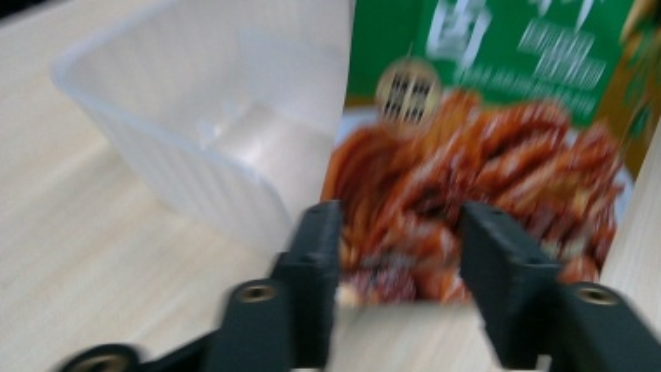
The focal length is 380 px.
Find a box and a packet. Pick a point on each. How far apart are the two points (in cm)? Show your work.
Box: pixel (206, 84), depth ≈ 25.0 cm
Packet: pixel (505, 93), depth ≈ 15.4 cm
Difference in the image plane ≈ 16.8 cm
Depth difference = 25.0 - 15.4 = 9.6 cm
Straight-line distance = √(difference in the image plane² + depth difference²) = √(16.8² + 9.6²) = 19.3 cm
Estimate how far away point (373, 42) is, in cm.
14.1
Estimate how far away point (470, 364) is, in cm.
18.6
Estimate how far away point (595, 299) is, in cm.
6.7
